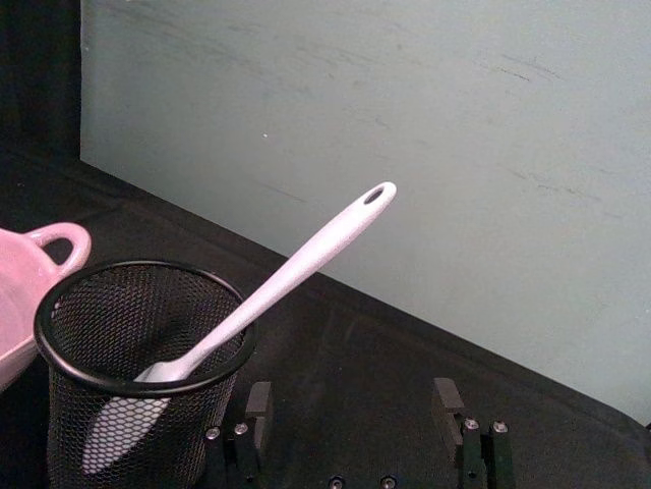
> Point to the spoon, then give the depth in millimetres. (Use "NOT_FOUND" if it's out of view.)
(296, 270), 181 millimeters
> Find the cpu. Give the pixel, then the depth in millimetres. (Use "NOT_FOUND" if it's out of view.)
NOT_FOUND
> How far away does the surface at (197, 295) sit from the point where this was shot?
around 217 millimeters
